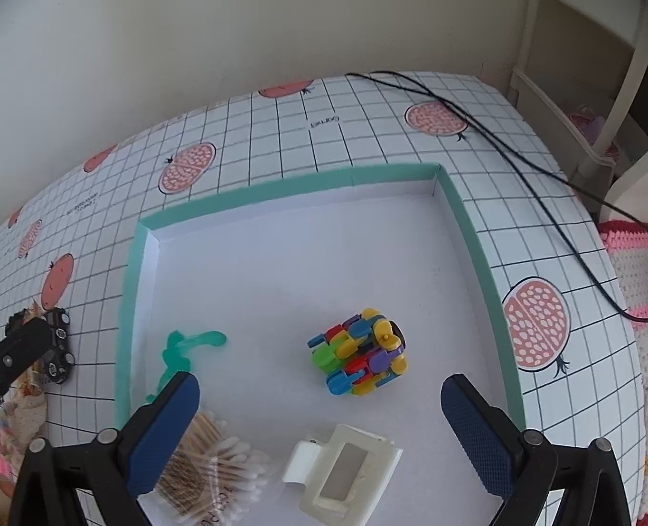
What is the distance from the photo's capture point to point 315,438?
140 mm

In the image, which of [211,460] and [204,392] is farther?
[204,392]

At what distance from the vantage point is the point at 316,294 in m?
0.18

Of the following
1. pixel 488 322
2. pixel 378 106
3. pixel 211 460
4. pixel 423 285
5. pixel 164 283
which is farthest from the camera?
pixel 378 106

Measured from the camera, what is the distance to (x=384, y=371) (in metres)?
0.13

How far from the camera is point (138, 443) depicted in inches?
2.18

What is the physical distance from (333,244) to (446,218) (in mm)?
81

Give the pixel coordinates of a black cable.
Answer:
(526, 163)

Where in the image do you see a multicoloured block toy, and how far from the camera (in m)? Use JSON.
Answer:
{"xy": [362, 353], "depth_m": 0.132}

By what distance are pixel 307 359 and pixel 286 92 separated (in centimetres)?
29.8

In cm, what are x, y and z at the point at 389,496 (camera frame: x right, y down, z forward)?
(3.8, 12.7, 12.0)

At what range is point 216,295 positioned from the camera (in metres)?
0.19

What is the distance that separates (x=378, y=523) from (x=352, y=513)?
39 millimetres

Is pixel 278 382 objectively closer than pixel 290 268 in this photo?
Yes

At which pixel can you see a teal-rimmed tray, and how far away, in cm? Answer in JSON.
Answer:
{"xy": [284, 189], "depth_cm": 19.9}

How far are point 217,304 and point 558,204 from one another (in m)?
0.29

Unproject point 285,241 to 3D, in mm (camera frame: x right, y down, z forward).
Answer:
(-27, -15, 199)

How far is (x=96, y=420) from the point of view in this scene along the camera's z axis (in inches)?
6.05

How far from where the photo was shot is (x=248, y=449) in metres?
0.12

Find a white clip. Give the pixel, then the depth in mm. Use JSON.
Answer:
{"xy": [343, 472], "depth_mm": 110}

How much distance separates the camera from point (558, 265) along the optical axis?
0.17 metres
